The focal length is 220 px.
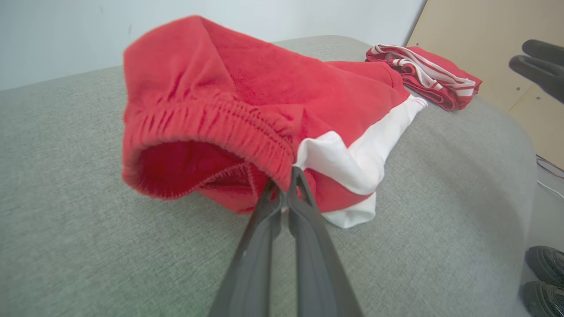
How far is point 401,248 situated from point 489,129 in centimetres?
30.3

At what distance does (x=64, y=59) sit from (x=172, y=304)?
472mm

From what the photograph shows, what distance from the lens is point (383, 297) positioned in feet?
0.440

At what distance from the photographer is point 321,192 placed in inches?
5.19

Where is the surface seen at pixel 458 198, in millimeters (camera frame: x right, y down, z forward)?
(174, 31, 204)

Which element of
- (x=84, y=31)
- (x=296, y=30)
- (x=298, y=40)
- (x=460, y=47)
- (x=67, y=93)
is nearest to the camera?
(x=67, y=93)

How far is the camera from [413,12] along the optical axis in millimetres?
1023

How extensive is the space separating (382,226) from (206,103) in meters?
0.155

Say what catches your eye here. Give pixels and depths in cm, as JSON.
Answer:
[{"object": "pale board", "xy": [498, 40], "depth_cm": 84.9}]

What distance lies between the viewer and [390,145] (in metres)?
0.207

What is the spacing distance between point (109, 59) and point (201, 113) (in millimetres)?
473

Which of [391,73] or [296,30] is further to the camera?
[296,30]

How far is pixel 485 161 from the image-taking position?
0.837ft

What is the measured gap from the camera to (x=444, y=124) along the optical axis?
291 mm

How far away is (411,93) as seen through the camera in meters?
0.317

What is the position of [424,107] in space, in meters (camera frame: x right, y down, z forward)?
(0.208, -0.088, 0.305)

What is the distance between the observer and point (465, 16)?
900 mm

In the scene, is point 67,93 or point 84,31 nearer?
point 67,93
